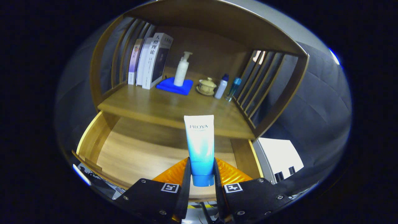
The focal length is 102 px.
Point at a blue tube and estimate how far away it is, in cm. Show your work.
Location: (200, 145)
Edge pixels: (188, 151), (214, 150)
Span in the image = √((214 - 188)² + (151 - 150)²) = 26 px
Actual span ≈ 3.4 cm
Distance from the camera = focal length × actual span / span in the image = 102 × 3.4 / 26 = 13.3 cm
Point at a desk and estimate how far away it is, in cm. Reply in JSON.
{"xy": [162, 107], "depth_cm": 29.2}
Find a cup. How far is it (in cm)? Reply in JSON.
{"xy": [207, 86], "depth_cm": 41.0}
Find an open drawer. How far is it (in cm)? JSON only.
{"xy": [130, 155], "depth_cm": 23.7}
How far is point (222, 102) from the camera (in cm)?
44.5
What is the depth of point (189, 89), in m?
0.427
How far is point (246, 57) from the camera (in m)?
0.410
